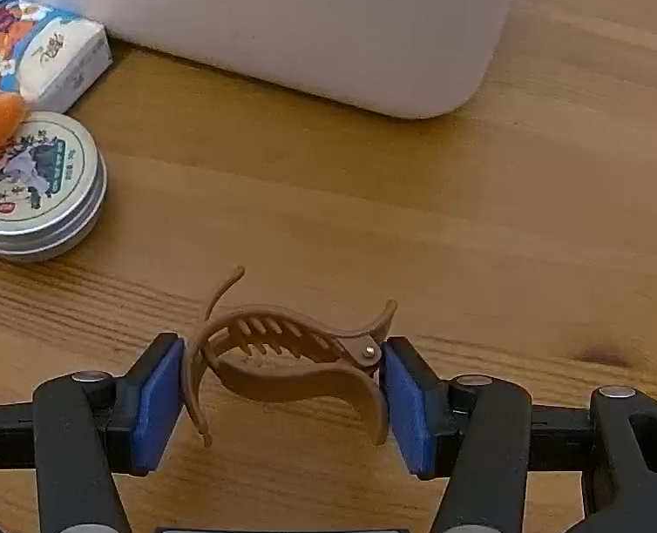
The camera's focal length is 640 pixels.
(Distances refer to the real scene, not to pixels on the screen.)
How far does point 575,293 sit from point 398,118? Answer in a sentence.
Answer: The vector from point 398,118 to point 575,293 has a length of 9.3 cm.
From where this photo was taken, how far away is point 575,293? Answer in a sentence.
Answer: Point 575,293 has a depth from the camera of 21.0 cm.
I want to know how far point 549,528 is from the camera. Answer in a sentence.
Answer: In camera coordinates, point 549,528 has a depth of 17.0 cm.
Point 136,293 — depth? Answer in a sentence.
Answer: Seen from the camera, point 136,293 lies at a depth of 19.7 cm.
What is the direct line distance between point 481,346 and point 142,185? Answer in a sentence.
Answer: Taking depth into account, point 481,346 and point 142,185 are 12.5 cm apart.
